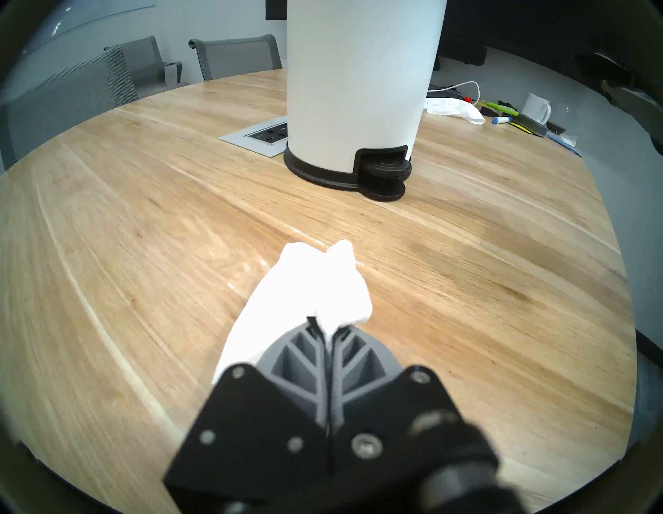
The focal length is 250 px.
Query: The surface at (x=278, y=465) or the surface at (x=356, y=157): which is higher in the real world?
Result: The surface at (x=278, y=465).
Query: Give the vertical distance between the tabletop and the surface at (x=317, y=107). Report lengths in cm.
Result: 8.4 centimetres.
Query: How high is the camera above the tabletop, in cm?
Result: 15.6 centimetres.
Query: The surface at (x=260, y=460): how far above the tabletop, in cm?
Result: 9.1 centimetres.
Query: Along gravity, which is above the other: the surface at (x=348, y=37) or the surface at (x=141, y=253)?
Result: The surface at (x=348, y=37).
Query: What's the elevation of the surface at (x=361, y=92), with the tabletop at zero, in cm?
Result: 10.6 centimetres.
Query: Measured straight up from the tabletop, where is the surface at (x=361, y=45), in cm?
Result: 14.7 centimetres.
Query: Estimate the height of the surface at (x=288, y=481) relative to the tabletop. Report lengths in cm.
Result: 9.4 centimetres.
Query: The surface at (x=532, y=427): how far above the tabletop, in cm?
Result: 0.0 centimetres.
